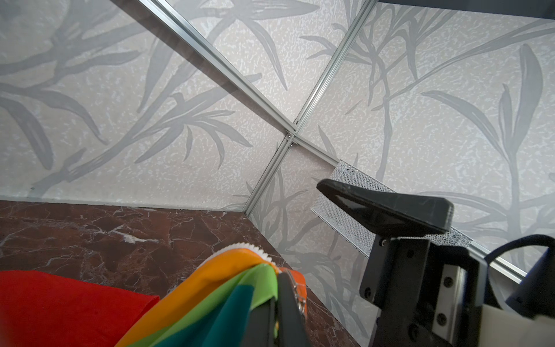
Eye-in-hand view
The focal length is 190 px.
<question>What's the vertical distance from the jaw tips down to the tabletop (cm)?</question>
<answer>25.8 centimeters.</answer>
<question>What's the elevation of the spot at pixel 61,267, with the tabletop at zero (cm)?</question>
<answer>0.0 centimeters.</answer>
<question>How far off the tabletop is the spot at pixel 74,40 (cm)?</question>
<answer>26.0 centimeters.</answer>
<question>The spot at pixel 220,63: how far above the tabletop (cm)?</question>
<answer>37.5 centimeters.</answer>
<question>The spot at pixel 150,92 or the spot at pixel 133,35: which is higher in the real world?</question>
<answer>The spot at pixel 133,35.</answer>
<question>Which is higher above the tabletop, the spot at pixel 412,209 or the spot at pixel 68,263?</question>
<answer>The spot at pixel 412,209.</answer>
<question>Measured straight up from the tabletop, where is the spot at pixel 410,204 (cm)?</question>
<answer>32.6 centimeters.</answer>
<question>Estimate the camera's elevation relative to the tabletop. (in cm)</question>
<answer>31.4 centimeters.</answer>
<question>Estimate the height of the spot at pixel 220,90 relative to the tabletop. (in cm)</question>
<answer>33.0 centimeters.</answer>
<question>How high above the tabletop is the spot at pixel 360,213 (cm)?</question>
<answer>30.3 centimeters.</answer>
